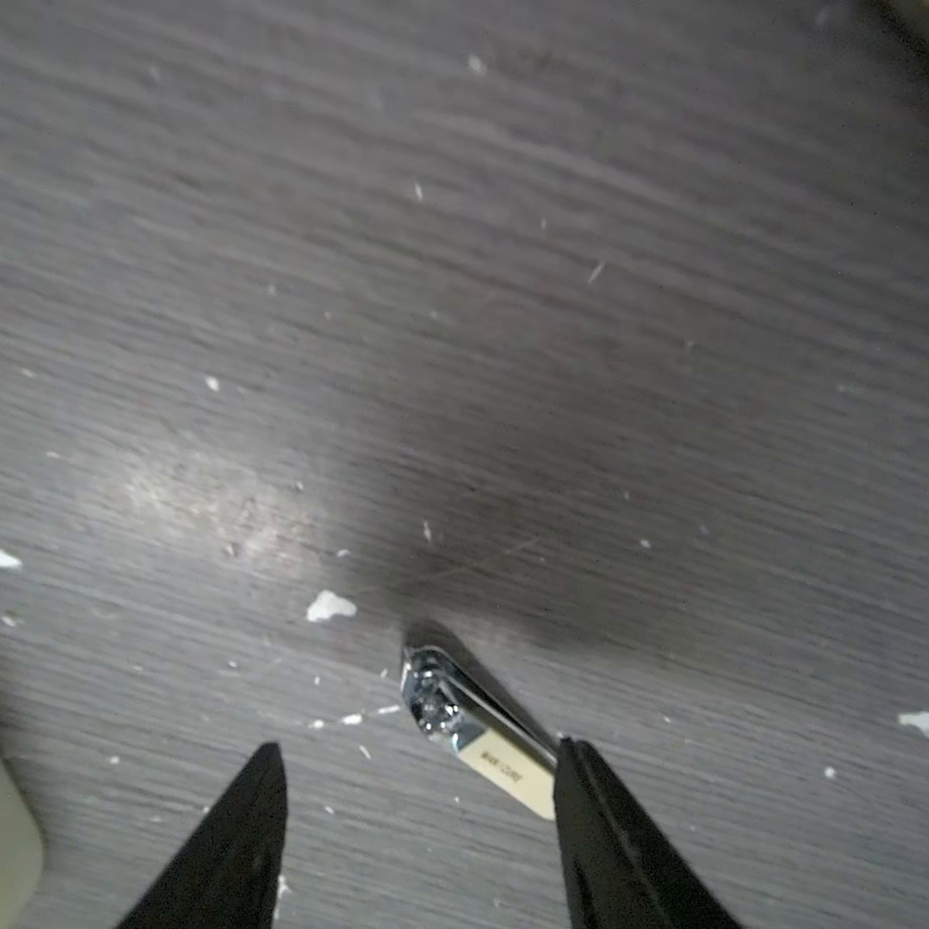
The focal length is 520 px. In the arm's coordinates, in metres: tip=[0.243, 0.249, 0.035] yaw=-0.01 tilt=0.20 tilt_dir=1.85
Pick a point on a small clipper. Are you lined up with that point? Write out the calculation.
Small clipper: at (462, 718)
Going straight down, the gripper lands at: (451, 687)
Offset right in the picture ≈ 0.002 m
Offset up in the picture ≈ -0.007 m
Picture right, in the arm's axes = (cos(yaw), sin(yaw)) = (cos(-0.01), sin(-0.01)) = (1.000, -0.010)
Picture up, in the arm's axes = (-sin(yaw), cos(yaw)) = (0.010, 1.000)
Move = offset right × picture right + offset up × picture up = 0.002 × (1.000, -0.010) + (-0.007) × (0.010, 1.000) = (0.002, -0.007) m
Target = tip + move = (0.243, 0.249) + (0.002, -0.007) = (0.245, 0.242) m
Length of the move = √(0.002² + (-0.007)²) = 0.007 m
Lined up (within 0.02 m)? 0.007 < 0.02, so yes
